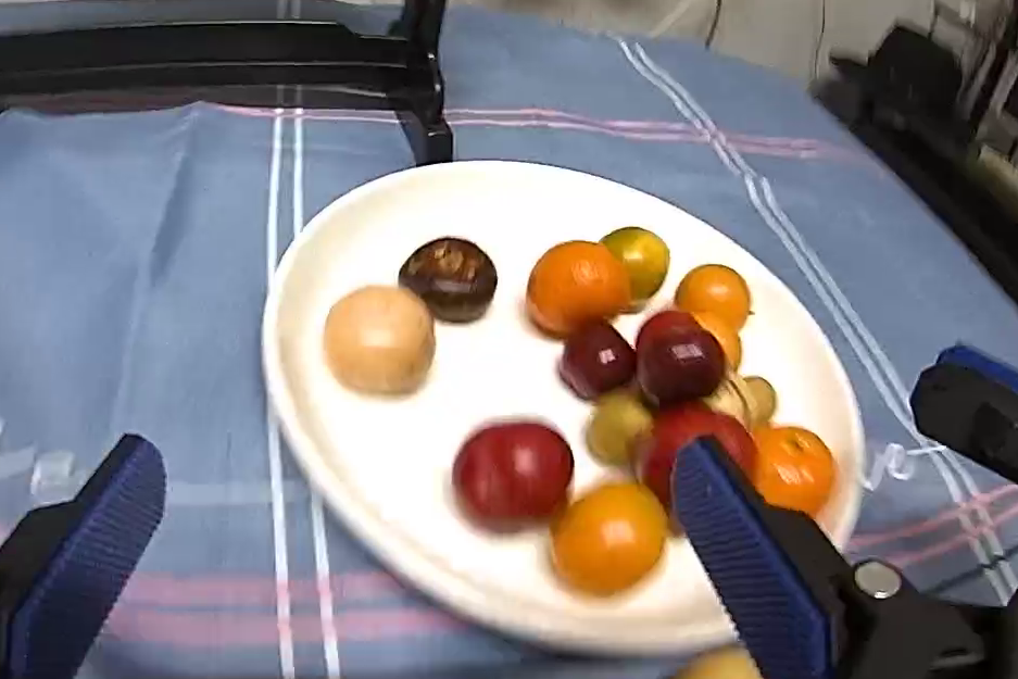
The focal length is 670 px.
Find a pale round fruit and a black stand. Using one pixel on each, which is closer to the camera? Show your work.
Pale round fruit: pixel (378, 339), depth ~ 24.2 cm
Black stand: pixel (166, 74), depth ~ 39.1 cm
Compare the depths: 24.2 < 39.1
Closer: pale round fruit
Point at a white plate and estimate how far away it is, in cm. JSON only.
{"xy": [308, 259], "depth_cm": 27.1}
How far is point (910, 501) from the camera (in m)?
0.234
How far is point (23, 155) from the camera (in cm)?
34.6
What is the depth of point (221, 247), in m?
0.311
